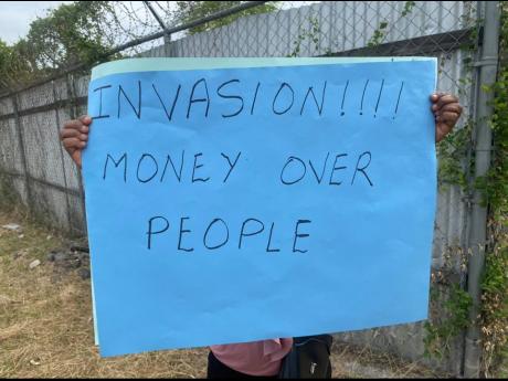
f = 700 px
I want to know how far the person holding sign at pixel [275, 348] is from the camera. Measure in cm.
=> around 153.3 centimeters
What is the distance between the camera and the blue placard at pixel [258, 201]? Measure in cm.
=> around 141.1 centimeters
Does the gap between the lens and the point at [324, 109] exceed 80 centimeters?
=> yes
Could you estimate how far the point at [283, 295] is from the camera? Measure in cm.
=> around 142.9 centimeters
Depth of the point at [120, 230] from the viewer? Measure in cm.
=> around 137.0 centimeters
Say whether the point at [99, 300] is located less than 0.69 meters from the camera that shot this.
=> no
